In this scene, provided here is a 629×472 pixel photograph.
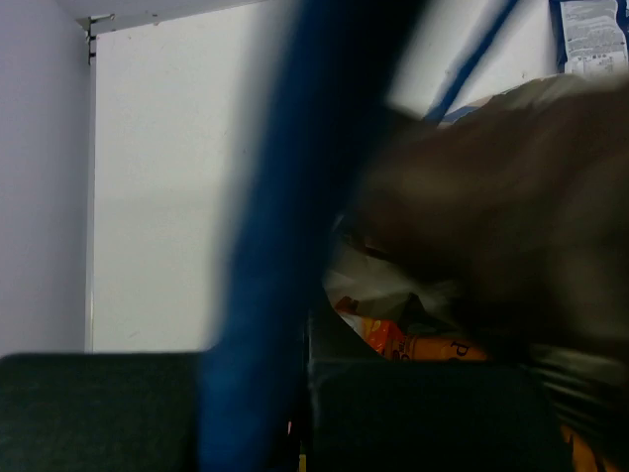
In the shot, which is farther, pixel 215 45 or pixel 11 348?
pixel 215 45

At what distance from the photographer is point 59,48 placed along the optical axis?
532 millimetres

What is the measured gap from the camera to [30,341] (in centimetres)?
42.4

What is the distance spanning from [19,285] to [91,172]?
16.5 centimetres

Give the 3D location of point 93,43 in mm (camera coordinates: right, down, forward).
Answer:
(-319, -278, 558)

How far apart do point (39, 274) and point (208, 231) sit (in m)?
0.199

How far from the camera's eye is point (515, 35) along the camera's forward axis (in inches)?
18.62

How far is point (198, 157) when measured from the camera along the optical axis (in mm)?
490

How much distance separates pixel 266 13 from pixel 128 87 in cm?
21.4

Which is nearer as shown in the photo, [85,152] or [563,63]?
[563,63]

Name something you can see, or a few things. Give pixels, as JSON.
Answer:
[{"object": "blurred blue cord handle", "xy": [284, 196]}]

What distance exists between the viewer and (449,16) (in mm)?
490

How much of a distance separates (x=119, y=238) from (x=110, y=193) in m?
0.062

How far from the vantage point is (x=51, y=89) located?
0.503 metres

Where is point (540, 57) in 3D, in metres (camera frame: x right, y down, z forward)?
(0.275, -0.218, 0.462)

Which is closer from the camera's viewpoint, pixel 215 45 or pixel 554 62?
pixel 554 62

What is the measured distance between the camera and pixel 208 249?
0.461 m

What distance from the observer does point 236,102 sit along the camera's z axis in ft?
1.642
